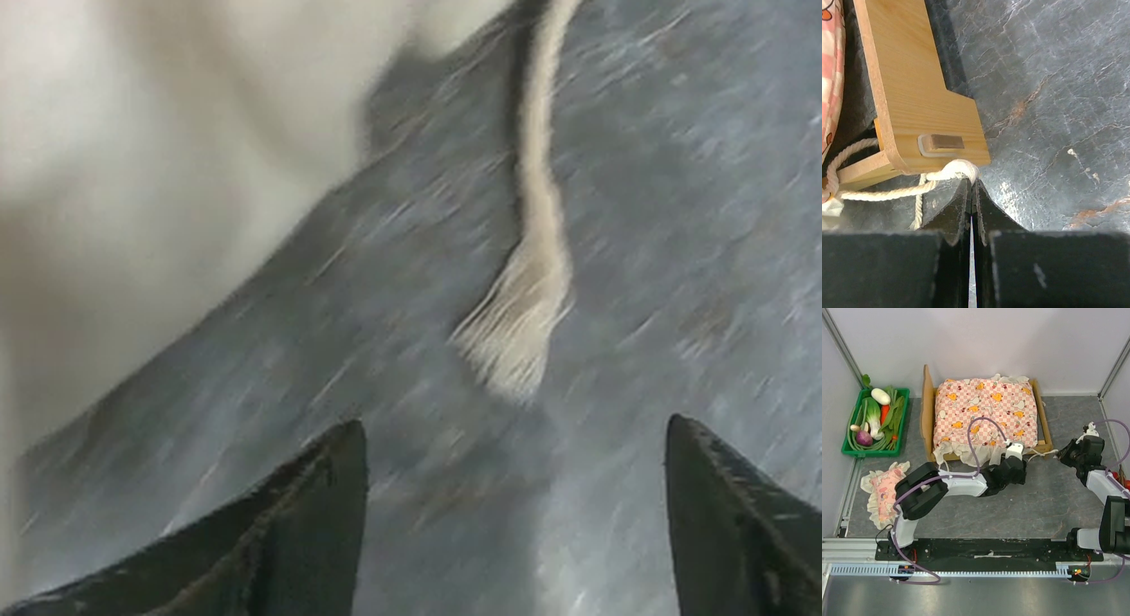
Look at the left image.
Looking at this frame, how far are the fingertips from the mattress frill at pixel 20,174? Looks like 8.8 centimetres.
